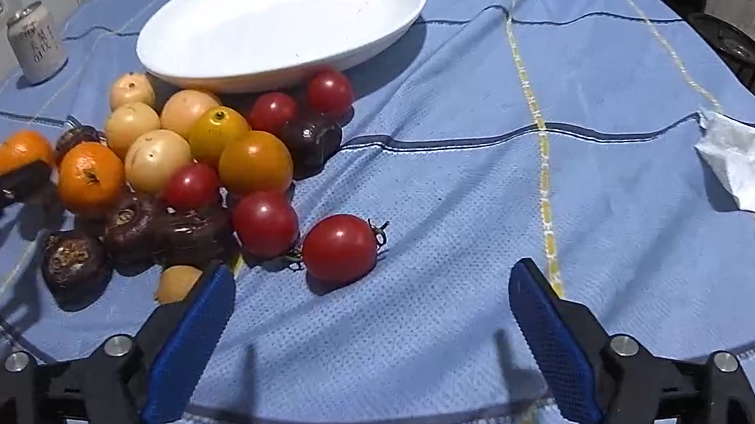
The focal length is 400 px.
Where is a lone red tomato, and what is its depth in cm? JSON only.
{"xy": [340, 250], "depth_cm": 15.9}
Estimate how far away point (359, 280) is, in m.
0.164
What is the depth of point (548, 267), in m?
0.160
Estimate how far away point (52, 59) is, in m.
0.351
